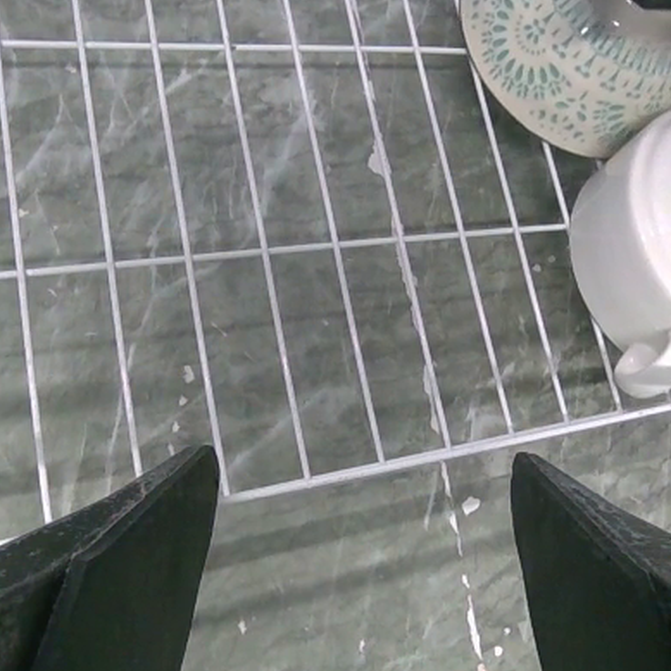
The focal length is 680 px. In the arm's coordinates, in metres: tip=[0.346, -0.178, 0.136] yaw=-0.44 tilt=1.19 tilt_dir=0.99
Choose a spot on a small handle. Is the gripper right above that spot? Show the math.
Small handle: pixel (649, 371)
Going straight down, the gripper lands at: (273, 520)
Gap right in the picture ≈ 0.122 m
Gap up in the picture ≈ 0.051 m
Picture right, in the arm's axes = (cos(yaw), sin(yaw)) = (cos(-0.44), sin(-0.44)) = (0.905, -0.426)
Picture up, in the arm's axes = (-sin(yaw), cos(yaw)) = (0.426, 0.905)
Move = gap right × picture right + gap up × picture up = 0.122 × (0.905, -0.426) + 0.051 × (0.426, 0.905) = (0.132, -0.006) m
New position = tip + move = (0.346, -0.178) + (0.132, -0.006) = (0.478, -0.184) m
Length of the move = √(0.132² + (-0.006)²) = 0.132 m
Lined up (within 0.02 m)? 0.132 ≥ 0.02, so no
